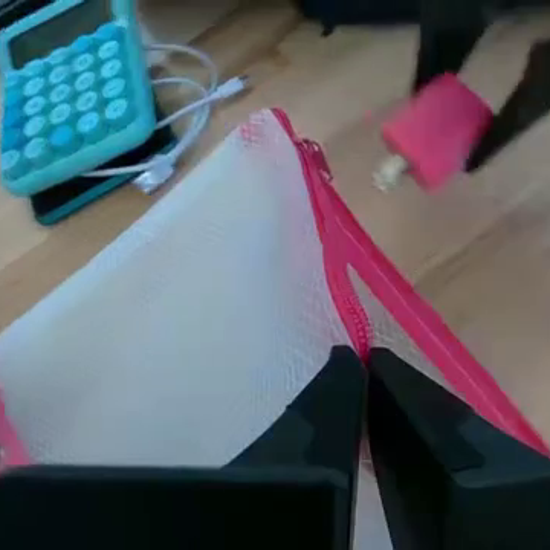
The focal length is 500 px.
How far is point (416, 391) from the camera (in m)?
0.078
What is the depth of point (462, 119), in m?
0.215
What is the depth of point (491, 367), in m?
0.233
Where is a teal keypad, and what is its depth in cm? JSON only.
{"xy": [69, 101], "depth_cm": 32.2}
